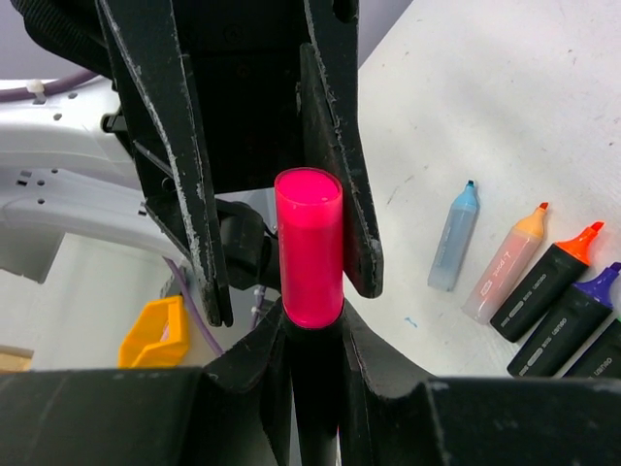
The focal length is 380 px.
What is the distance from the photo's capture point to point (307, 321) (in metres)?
0.10

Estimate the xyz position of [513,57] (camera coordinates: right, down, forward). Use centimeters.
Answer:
(18.5, -17.2, 35.7)

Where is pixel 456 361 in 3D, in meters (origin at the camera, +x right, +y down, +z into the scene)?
(0.111, 0.099, 0.306)

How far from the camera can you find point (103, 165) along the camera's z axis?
0.27 metres

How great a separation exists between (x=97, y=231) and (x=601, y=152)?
44.2 cm

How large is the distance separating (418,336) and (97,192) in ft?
1.11

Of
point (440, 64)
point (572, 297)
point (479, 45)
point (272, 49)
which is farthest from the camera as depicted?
point (440, 64)

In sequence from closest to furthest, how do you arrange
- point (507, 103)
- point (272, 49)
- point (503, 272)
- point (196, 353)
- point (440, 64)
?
point (272, 49)
point (503, 272)
point (507, 103)
point (440, 64)
point (196, 353)

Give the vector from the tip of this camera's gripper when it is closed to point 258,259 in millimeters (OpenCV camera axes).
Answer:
(-66, 5, 285)

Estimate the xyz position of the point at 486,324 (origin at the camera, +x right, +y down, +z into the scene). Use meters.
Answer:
(0.131, 0.067, 0.296)

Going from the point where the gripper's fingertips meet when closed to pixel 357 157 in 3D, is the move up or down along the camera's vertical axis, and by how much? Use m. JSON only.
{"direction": "up", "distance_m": 0.038}

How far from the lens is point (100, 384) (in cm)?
3.3

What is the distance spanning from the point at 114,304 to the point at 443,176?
6.440ft

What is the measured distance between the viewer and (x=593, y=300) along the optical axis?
23.2cm

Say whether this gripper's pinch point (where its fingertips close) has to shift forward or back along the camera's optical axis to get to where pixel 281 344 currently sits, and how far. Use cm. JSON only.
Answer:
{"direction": "back", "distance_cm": 5.6}

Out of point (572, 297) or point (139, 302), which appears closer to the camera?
point (572, 297)

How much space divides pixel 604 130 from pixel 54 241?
3.749 feet

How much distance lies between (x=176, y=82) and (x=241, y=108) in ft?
0.15

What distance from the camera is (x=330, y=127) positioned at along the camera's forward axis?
0.317 feet

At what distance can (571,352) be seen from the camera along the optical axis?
0.24m

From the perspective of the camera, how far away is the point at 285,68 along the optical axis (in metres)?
0.14

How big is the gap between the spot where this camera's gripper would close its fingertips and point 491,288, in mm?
194

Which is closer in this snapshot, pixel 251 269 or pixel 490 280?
pixel 490 280

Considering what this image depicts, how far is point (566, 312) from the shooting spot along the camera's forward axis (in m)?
0.24

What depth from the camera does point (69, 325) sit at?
179.1 cm

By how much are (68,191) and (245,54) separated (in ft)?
1.04

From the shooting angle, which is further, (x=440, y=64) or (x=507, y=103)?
(x=440, y=64)
